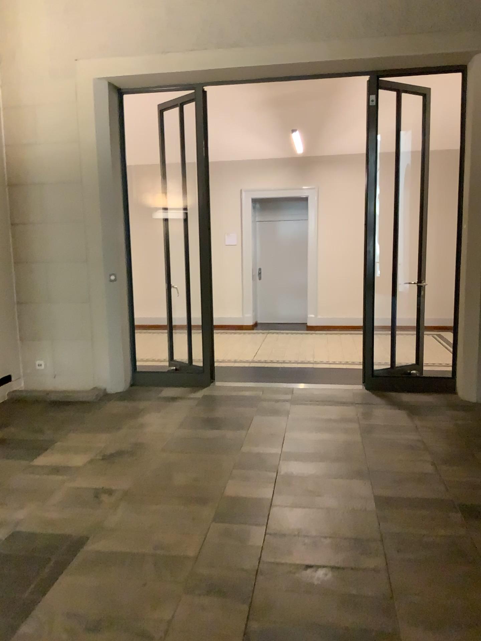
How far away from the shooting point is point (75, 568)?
8.38ft

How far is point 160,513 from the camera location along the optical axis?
9.97 feet

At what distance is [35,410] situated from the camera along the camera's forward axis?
4902mm

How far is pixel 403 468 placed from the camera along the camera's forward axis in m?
3.53

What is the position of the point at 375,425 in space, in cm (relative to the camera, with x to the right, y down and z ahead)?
(111, 91, 434)

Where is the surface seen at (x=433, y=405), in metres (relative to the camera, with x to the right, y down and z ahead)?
(1.74, 0.83, 4.78)

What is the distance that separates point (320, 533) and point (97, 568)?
44.4 inches

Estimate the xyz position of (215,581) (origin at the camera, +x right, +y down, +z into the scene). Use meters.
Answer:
(-0.11, 1.22, 2.43)

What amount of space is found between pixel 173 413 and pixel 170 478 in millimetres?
1314

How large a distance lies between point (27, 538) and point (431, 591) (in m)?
2.02

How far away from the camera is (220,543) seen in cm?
272

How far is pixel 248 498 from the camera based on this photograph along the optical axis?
319cm

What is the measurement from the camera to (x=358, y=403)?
16.2 ft

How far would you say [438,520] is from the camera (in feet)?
9.42

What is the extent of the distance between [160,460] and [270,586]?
1.56 metres

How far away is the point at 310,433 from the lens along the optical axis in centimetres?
421

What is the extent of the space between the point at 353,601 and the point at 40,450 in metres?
2.64
